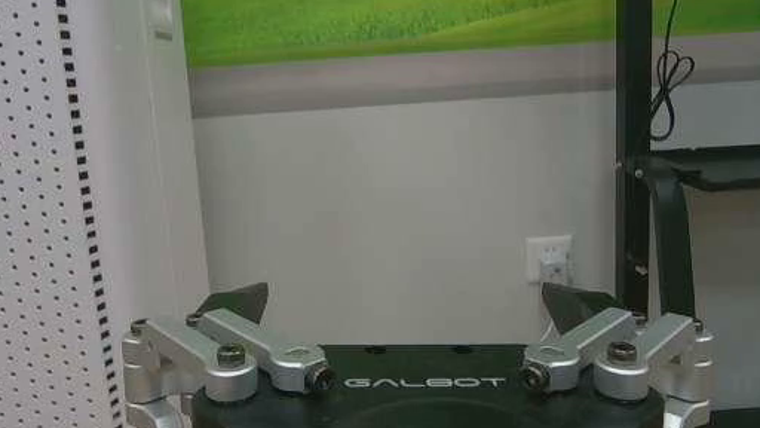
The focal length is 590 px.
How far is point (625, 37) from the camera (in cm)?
88.0
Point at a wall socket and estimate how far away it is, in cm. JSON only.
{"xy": [549, 251], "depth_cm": 104.5}
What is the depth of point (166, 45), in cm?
70.5
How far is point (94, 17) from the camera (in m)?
0.521
